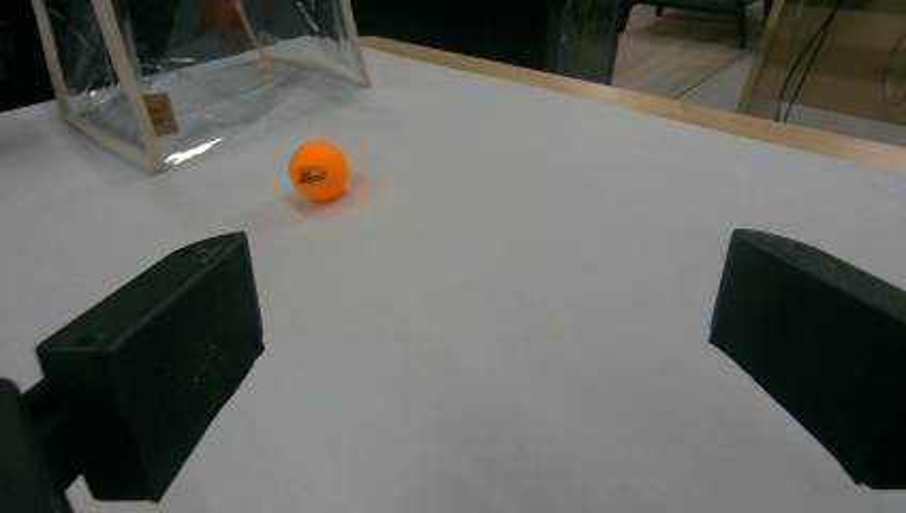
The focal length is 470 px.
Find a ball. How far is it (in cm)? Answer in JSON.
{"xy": [319, 169], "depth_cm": 30.3}
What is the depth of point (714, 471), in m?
0.169
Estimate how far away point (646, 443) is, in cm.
17.9
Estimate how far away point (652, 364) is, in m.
0.208
